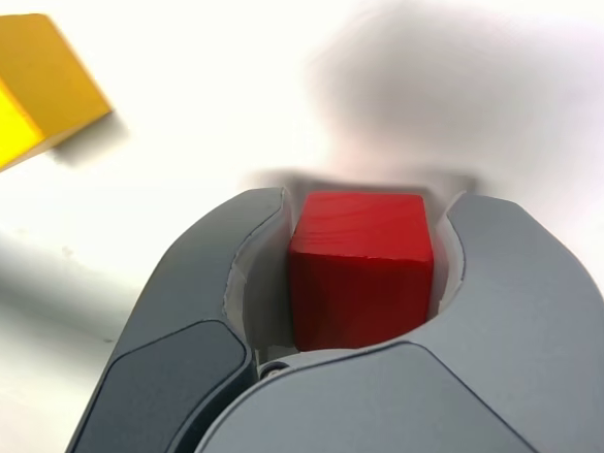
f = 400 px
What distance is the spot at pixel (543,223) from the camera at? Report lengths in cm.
approximately 15.6 cm
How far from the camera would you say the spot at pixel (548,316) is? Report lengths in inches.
approximately 2.6 in
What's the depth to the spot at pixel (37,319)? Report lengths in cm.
approximately 24.2 cm
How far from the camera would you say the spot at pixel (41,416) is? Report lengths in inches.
approximately 12.0 in
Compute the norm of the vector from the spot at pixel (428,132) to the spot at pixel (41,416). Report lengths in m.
approximately 0.346 m
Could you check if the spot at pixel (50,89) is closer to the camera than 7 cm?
no
